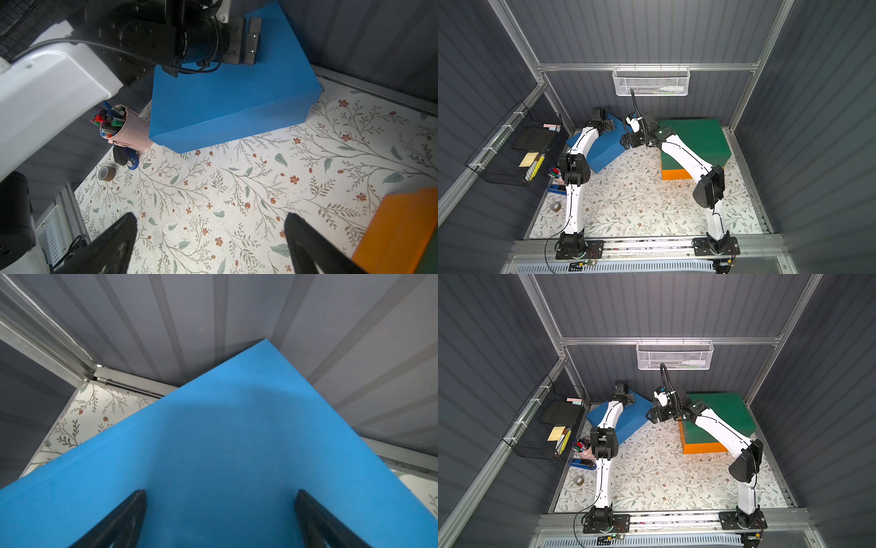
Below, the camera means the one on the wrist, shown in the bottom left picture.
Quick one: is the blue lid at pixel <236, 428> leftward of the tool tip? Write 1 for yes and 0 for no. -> 0
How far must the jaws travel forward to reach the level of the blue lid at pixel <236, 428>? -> 3.8cm.
